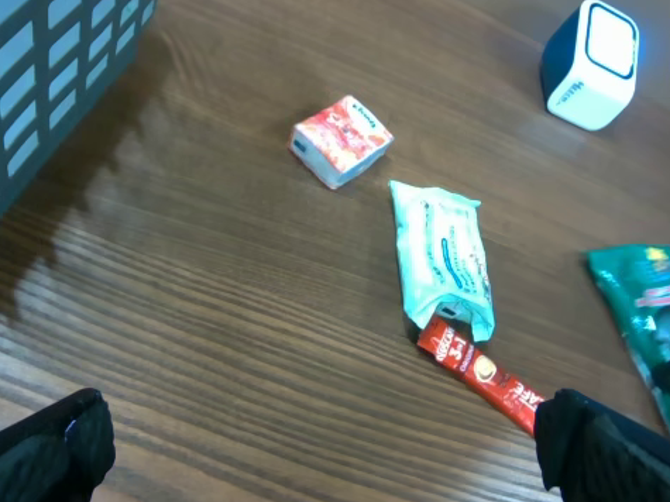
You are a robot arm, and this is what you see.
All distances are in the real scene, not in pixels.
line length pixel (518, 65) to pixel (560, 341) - 37.4 cm
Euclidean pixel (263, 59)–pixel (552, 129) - 34.6 cm
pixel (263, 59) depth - 40.7 cm
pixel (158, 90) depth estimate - 34.7 cm
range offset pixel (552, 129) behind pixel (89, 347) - 29.2 cm
